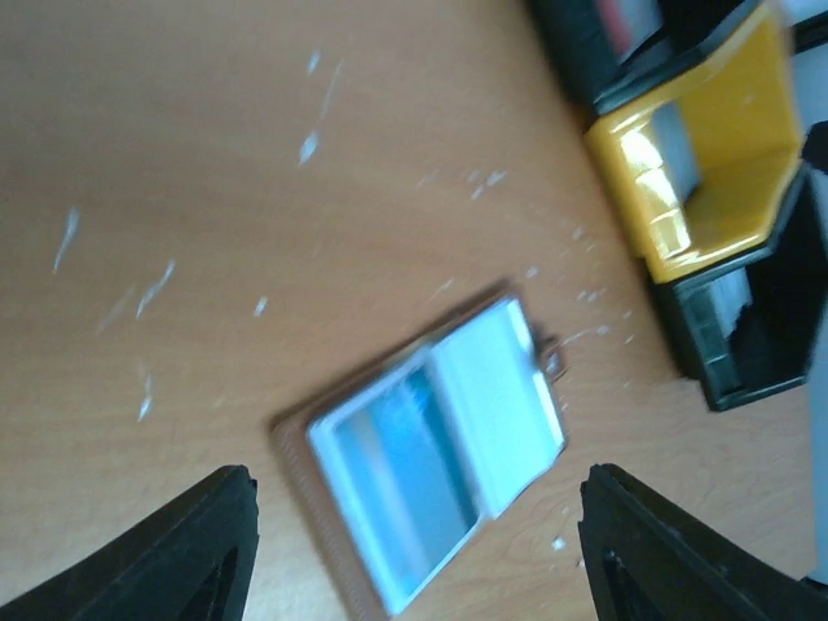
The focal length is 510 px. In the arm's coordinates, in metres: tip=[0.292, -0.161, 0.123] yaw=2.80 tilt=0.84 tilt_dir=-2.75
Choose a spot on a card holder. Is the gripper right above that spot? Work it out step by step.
Card holder: pixel (421, 446)
Spot straight below the gripper: (215, 431)
Error right in the picture ≈ 0.086 m
Error up in the picture ≈ -0.013 m
Picture right, in the arm's axes = (cos(yaw), sin(yaw)) = (cos(2.80), sin(2.80)) = (-0.942, 0.335)
Picture up, in the arm's axes = (-sin(yaw), cos(yaw)) = (-0.335, -0.942)
Move = error right × picture right + error up × picture up = 0.086 × (-0.942, 0.335) + (-0.013) × (-0.335, -0.942) = (-0.077, 0.041) m
Goal = tip + move = (0.292, -0.161) + (-0.077, 0.041) = (0.215, -0.120) m
Length of the move = √((-0.077)² + 0.041²) = 0.087 m
Lined up (within 0.02 m)? 0.087 ≥ 0.02, so no
